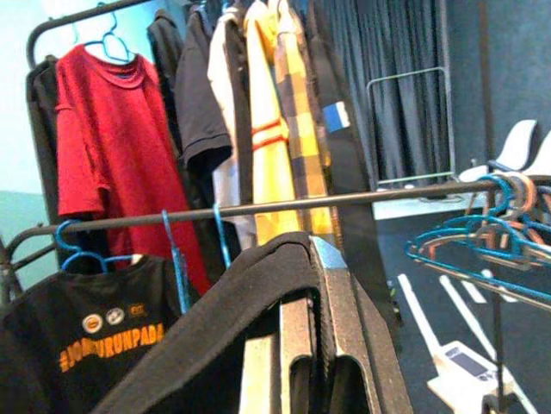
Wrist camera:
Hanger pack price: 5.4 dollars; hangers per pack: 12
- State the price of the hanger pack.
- The hanger pack costs 5.4 dollars.
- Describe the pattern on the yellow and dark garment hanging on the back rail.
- checked plaid
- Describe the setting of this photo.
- It is an indoor room with clothes hanging on metal rails in front of dark curtains.
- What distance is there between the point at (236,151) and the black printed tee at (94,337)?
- 0.413 metres
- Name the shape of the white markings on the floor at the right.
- long straight strips
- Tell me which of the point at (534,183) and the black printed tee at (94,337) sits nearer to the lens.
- the point at (534,183)
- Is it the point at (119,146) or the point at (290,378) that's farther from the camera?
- the point at (119,146)
